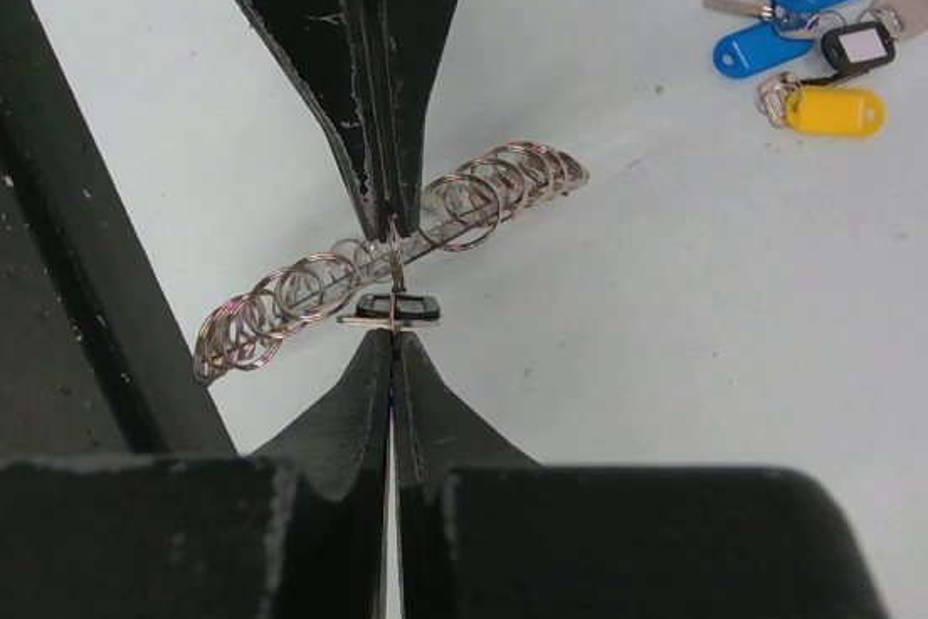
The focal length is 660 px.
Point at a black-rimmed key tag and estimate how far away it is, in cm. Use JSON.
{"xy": [863, 46], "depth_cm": 29.5}
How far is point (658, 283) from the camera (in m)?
0.30
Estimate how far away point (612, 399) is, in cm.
30.1
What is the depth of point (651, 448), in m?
0.30
